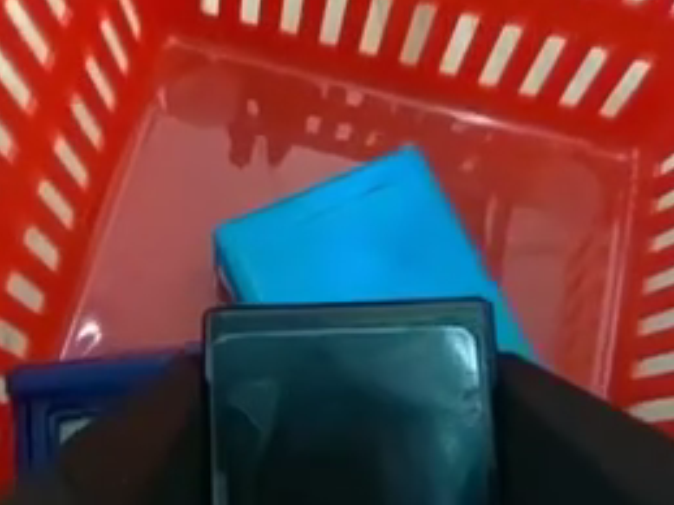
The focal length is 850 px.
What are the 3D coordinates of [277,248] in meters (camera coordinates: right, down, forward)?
(-0.009, -0.001, 0.120)

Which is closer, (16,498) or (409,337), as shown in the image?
(16,498)

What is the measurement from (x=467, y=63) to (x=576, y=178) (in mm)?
28

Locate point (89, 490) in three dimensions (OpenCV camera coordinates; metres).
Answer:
(-0.020, 0.019, 0.067)

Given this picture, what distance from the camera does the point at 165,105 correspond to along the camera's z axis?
0.470 ft

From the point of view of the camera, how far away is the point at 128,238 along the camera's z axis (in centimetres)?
13.7

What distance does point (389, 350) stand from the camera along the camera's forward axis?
3.74 inches

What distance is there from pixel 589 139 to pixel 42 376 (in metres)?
0.099

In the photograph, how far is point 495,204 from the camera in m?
0.146

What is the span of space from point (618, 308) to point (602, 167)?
25 mm

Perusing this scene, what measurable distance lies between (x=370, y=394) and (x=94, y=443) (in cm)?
3.1

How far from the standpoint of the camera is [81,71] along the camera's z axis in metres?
0.120

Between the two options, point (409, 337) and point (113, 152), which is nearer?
point (409, 337)

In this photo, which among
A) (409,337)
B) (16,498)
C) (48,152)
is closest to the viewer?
(16,498)

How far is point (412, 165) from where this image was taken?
126 mm

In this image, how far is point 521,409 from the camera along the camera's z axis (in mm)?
91

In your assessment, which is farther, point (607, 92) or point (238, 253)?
point (607, 92)

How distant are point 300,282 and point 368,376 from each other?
0.028 metres

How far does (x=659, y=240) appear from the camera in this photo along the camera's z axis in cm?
14.1

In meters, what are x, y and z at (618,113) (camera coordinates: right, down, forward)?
(0.047, -0.024, 0.146)

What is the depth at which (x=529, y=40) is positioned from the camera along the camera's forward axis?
5.24 inches

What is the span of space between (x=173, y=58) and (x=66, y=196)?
3.5 cm

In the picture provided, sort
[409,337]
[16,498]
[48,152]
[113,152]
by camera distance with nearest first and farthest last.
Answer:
[16,498], [409,337], [48,152], [113,152]
